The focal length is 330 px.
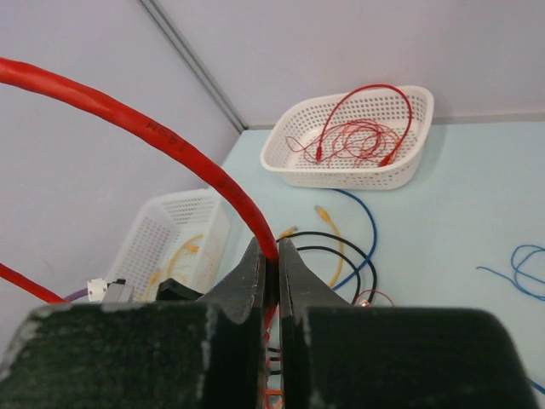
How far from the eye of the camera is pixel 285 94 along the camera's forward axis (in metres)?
0.869

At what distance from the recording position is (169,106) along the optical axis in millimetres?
882

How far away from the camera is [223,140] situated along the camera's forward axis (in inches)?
41.15

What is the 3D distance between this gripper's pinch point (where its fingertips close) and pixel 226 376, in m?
0.105

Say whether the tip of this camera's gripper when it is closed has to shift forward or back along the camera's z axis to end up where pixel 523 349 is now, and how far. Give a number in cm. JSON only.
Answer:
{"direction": "forward", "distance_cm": 27.3}

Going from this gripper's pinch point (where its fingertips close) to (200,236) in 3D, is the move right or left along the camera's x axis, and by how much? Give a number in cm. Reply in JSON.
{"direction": "left", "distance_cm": 19.0}

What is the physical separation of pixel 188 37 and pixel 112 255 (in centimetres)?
58.1

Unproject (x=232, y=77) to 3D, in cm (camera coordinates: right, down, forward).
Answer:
(-12.0, -35.1, 90.1)

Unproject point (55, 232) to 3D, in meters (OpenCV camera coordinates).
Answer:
(-0.475, 0.055, 0.711)

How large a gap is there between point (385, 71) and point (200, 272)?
564 millimetres

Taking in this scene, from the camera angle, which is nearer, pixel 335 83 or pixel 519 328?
pixel 519 328

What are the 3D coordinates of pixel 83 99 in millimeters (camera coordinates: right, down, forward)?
(-45, -25, 76)

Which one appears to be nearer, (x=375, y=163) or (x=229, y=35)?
(x=375, y=163)

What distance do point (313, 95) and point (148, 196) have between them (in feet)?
1.630

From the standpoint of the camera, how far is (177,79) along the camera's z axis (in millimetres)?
890

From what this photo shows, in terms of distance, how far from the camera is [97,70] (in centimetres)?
73.1

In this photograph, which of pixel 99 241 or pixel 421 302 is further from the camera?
pixel 99 241

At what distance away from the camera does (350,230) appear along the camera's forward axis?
2.125ft

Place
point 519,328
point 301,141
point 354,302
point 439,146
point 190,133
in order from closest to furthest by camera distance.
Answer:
point 519,328
point 354,302
point 439,146
point 301,141
point 190,133

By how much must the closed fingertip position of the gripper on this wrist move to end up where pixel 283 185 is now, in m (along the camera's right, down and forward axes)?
(0.020, -0.068, 0.661)

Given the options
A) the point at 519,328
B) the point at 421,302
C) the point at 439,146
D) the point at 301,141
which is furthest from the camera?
the point at 301,141

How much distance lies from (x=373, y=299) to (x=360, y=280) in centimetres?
3.9

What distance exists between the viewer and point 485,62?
22.82 inches

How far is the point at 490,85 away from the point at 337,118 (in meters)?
0.320

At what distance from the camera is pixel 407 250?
570 mm

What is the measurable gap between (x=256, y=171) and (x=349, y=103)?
29.1 centimetres

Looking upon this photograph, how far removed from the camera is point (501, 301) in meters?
0.463
